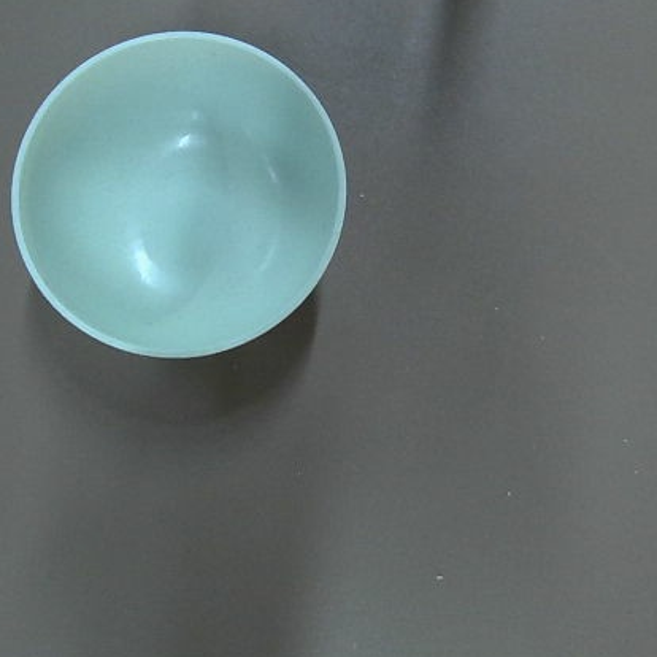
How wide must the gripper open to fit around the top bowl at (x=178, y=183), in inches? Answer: around 5.3 inches
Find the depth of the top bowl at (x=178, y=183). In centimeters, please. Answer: around 35.1 centimeters
